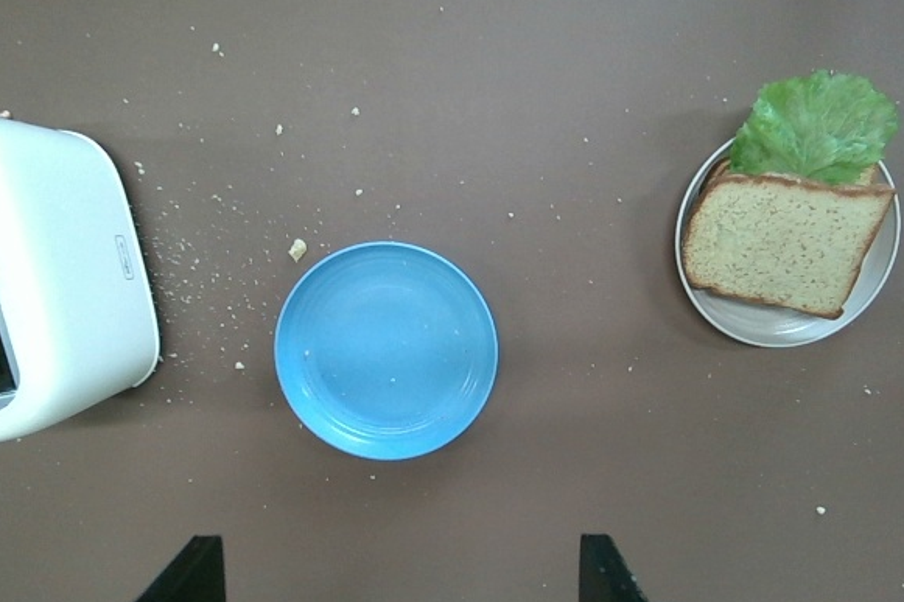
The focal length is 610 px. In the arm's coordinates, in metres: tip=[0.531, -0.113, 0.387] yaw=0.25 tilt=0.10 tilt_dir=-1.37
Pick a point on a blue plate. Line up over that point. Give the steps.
Blue plate: pixel (386, 350)
Going straight down, the gripper lands at: (433, 308)
Gap right in the picture ~ -0.044 m
Gap up in the picture ~ -0.038 m
Picture right, in the arm's axes = (cos(yaw), sin(yaw)) = (cos(0.25), sin(0.25)) = (0.969, 0.247)
Picture up, in the arm's axes = (-sin(yaw), cos(yaw)) = (-0.247, 0.969)
Move = gap right * picture right + gap up * picture up = -0.044 * (0.969, 0.247) + (-0.038) * (-0.247, 0.969) = (-0.033, -0.048) m
New position = tip + move = (0.531, -0.113) + (-0.033, -0.048) = (0.498, -0.161) m
Length of the move = sqrt((-0.033)**2 + (-0.048)**2) = 0.058 m
Lined up before moving (within 0.02 m)? 0.058 >= 0.02, so no
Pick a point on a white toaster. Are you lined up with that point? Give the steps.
White toaster: pixel (49, 316)
Going straight down, the gripper lands at: (433, 308)
Gap right in the picture ~ -0.258 m
Gap up in the picture ~ 0.024 m
Picture right, in the arm's axes = (cos(yaw), sin(yaw)) = (cos(0.25), sin(0.25)) = (0.969, 0.247)
Picture up, in the arm's axes = (-sin(yaw), cos(yaw)) = (-0.247, 0.969)
Move = gap right * picture right + gap up * picture up = -0.258 * (0.969, 0.247) + 0.024 * (-0.247, 0.969) = (-0.256, -0.040) m
New position = tip + move = (0.531, -0.113) + (-0.256, -0.040) = (0.275, -0.153) m
Length of the move = sqrt((-0.256)**2 + (-0.040)**2) = 0.259 m
Lined up (within 0.02 m)? 0.259 >= 0.02, so no
